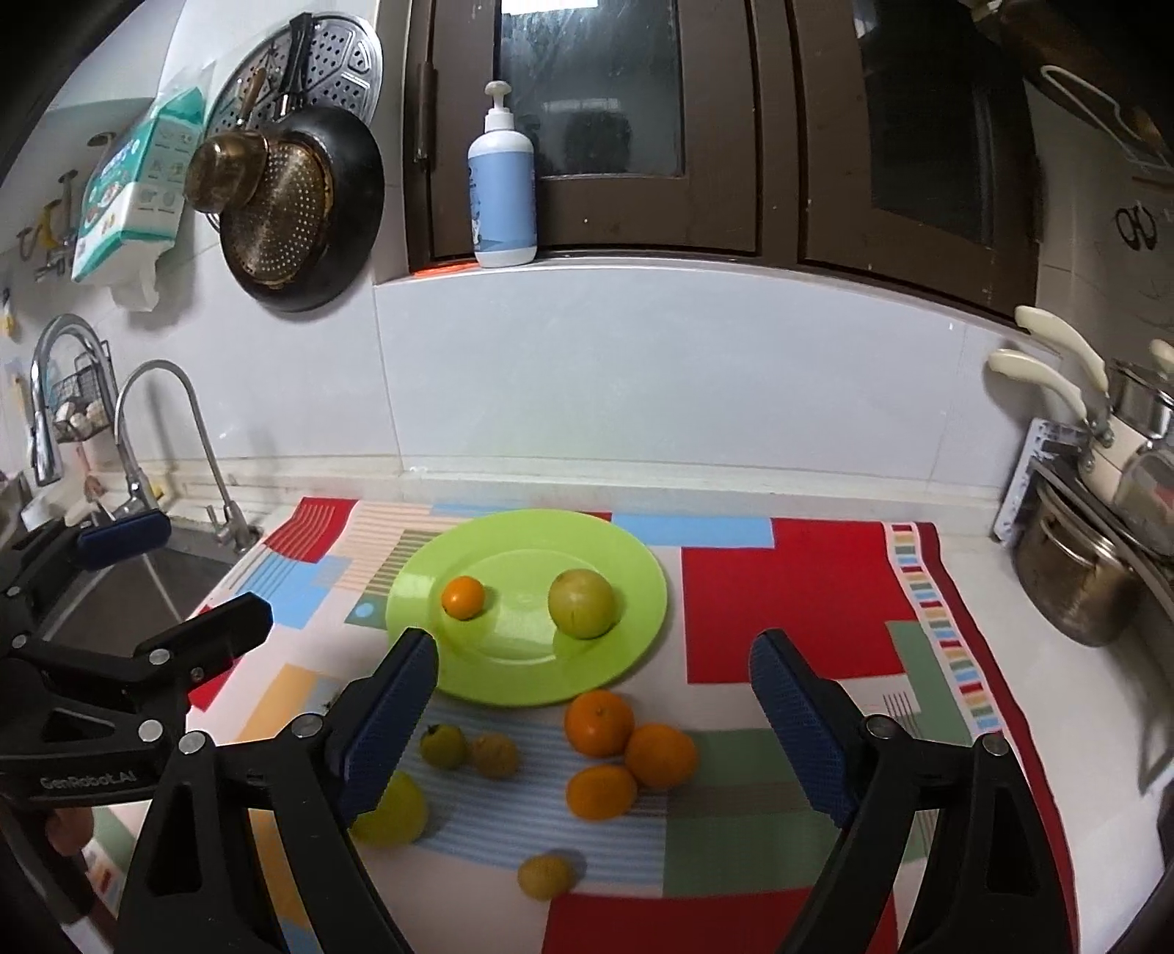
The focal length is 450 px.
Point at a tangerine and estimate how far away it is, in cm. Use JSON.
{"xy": [463, 596], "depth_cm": 32.2}
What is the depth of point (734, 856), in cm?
17.8
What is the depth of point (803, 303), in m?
0.335
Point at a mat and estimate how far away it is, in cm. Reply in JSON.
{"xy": [793, 588], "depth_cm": 35.4}
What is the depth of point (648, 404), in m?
0.403
